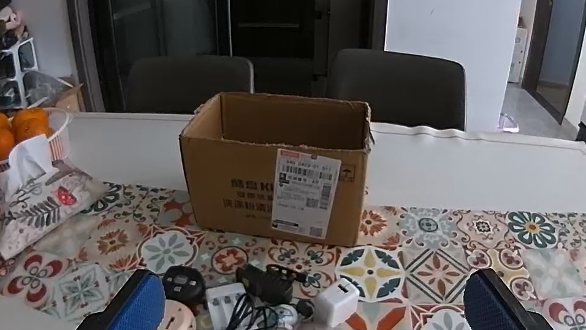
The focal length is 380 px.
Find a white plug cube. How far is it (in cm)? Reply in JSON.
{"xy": [333, 304], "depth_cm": 37.4}
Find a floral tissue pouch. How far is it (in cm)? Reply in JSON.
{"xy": [48, 202], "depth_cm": 48.5}
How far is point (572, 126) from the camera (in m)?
2.538
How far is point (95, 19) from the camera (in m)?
1.658
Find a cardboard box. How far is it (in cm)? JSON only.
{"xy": [269, 165], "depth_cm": 45.1}
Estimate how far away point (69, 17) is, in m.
1.560
